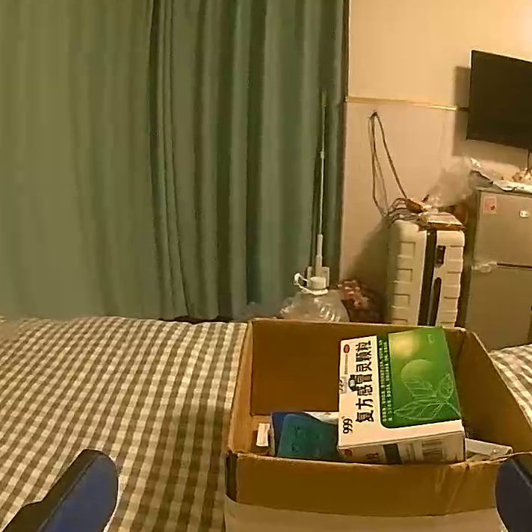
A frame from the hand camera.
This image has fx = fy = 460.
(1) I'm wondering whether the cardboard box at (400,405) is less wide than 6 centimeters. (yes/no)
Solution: no
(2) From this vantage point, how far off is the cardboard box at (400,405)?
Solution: 280 millimeters
